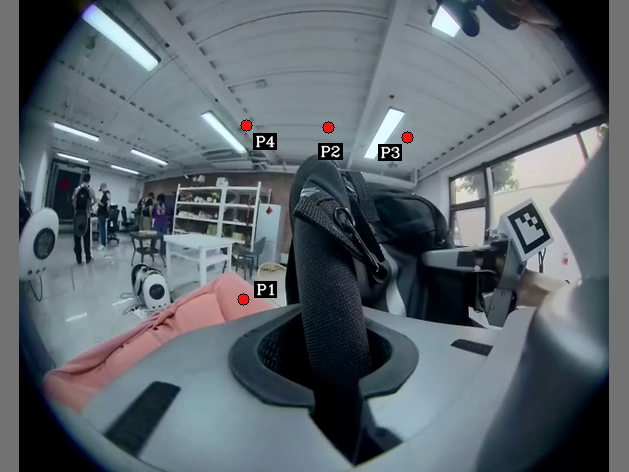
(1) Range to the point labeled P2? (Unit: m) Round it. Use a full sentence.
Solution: From the lens, the point labeled P2 is about 2.1 m away.
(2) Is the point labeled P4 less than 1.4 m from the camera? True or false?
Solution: False
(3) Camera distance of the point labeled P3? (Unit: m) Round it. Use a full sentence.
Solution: The z-distance from the camera to the point labeled P3 is 2.0 m.
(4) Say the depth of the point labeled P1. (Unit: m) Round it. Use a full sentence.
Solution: The distance from the camera to the point labeled P1 is 0.4 m.
